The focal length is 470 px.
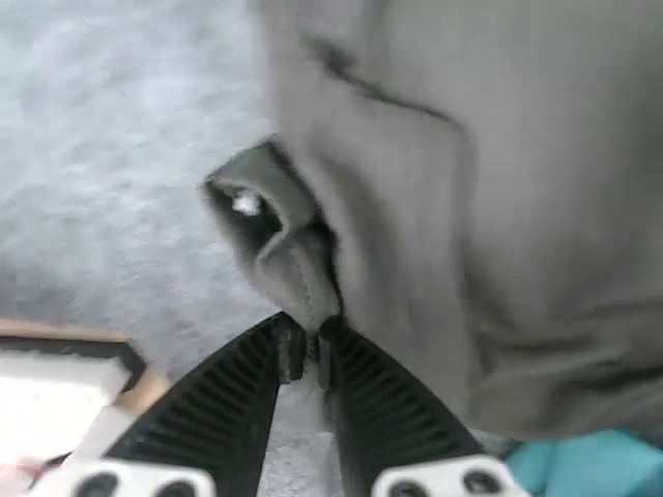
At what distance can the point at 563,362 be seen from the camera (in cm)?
16.0

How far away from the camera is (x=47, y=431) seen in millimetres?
175

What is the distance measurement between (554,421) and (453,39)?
5.13 inches

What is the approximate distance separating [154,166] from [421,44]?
0.291 feet

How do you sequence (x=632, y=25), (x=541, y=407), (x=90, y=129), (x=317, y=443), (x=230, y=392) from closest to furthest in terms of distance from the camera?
1. (x=230, y=392)
2. (x=632, y=25)
3. (x=90, y=129)
4. (x=541, y=407)
5. (x=317, y=443)

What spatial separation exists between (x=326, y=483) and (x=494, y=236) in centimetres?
13.9

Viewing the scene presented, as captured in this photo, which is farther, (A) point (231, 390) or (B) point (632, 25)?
(B) point (632, 25)

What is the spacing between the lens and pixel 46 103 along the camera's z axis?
0.140m

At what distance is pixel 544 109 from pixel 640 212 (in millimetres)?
46

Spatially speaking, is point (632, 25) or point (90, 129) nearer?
point (632, 25)

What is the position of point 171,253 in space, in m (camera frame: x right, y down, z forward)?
(-0.059, 0.001, 0.163)

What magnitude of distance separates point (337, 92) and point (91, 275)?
0.108 metres

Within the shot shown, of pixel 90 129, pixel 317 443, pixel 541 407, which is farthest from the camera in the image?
pixel 317 443

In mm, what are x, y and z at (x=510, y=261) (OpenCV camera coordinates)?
(54, 4, 151)

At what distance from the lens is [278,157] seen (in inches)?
5.48

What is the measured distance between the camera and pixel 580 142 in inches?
5.34

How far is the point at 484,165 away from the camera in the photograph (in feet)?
0.461

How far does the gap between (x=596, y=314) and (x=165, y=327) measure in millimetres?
153

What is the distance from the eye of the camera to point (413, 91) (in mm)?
134

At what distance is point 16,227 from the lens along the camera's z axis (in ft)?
0.520

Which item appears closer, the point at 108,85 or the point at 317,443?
the point at 108,85

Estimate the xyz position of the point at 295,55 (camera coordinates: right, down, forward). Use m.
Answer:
(-0.013, -0.053, 0.128)

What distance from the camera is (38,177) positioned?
151 mm
